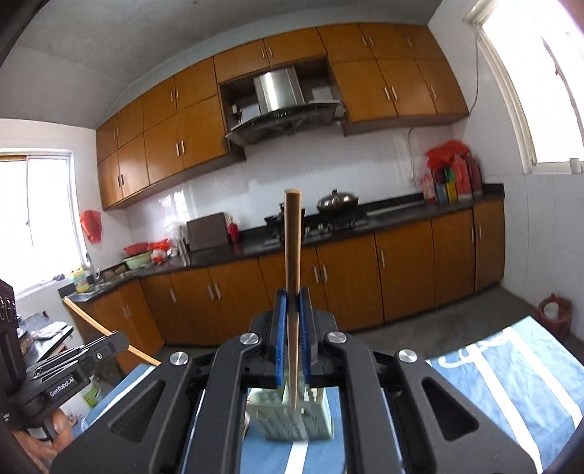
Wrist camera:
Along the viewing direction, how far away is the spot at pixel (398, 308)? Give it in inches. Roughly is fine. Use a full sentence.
Looking through the camera, the spot at pixel (398, 308) is about 57 in away.
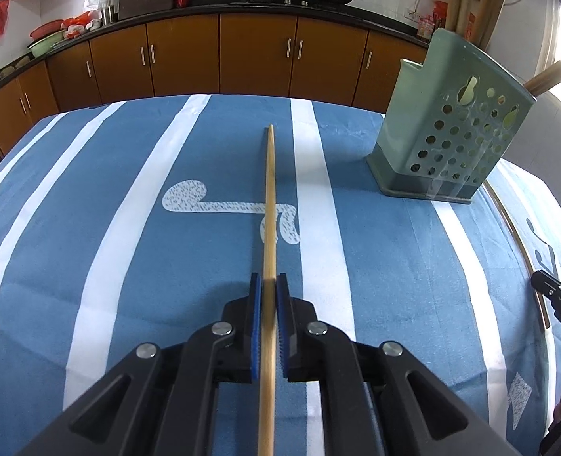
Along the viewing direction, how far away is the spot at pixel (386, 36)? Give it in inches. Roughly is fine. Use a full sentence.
Looking through the camera, the spot at pixel (386, 36) is about 36 in away.
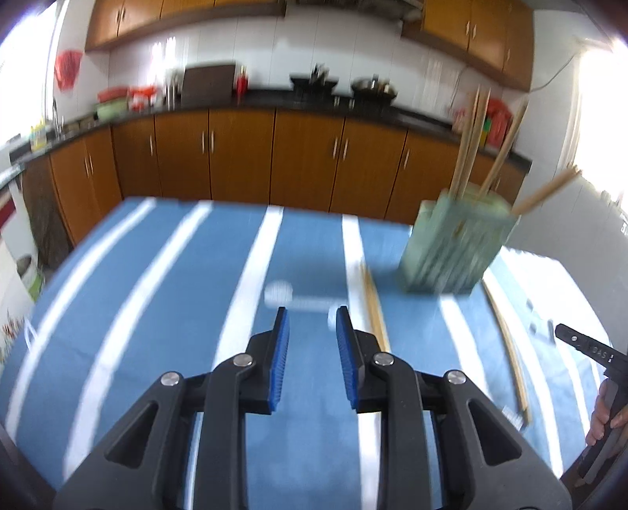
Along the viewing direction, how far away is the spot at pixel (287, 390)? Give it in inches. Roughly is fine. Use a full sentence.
Looking through the camera, the spot at pixel (287, 390) is about 7 in away.
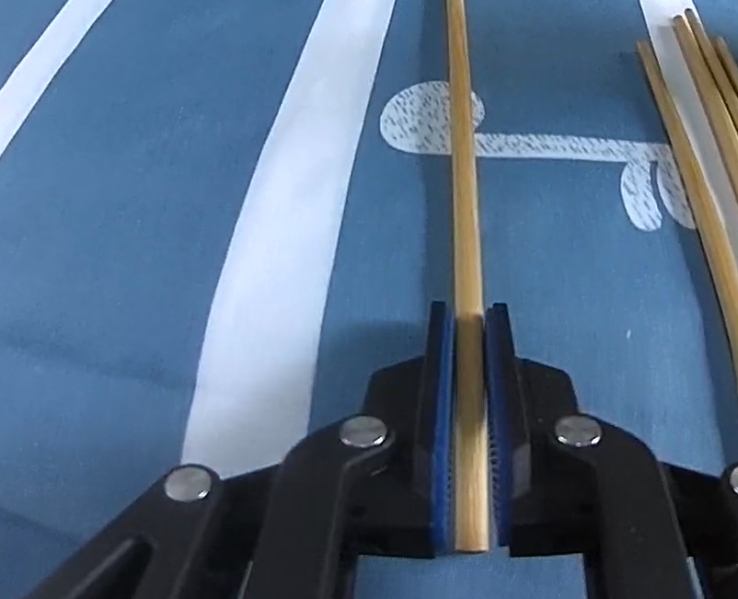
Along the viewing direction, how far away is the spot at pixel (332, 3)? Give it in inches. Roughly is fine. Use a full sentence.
Looking through the camera, the spot at pixel (332, 3) is about 8 in away.
